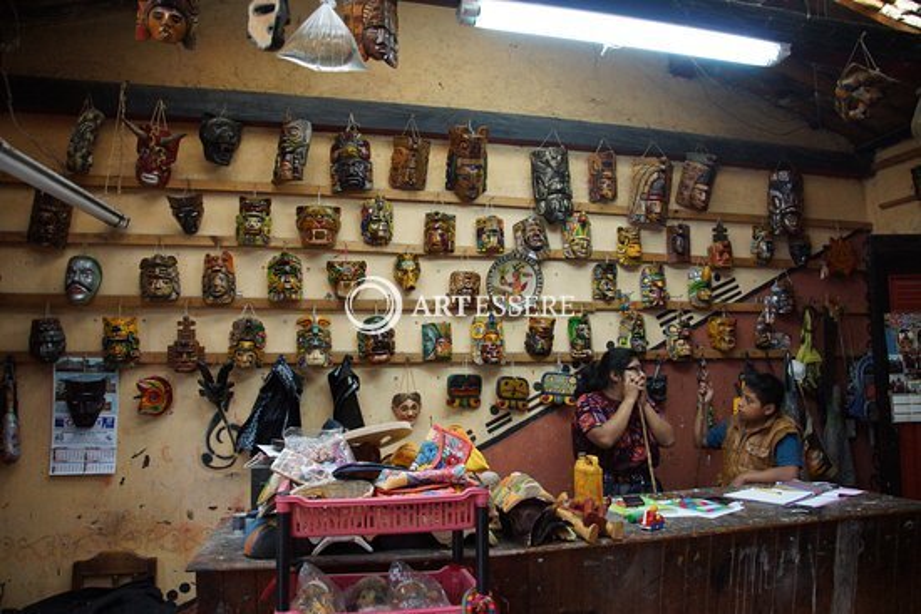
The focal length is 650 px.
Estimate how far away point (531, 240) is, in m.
4.172
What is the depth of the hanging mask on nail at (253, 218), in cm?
375.4
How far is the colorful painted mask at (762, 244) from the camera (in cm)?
462.5
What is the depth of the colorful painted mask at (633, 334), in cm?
427.7
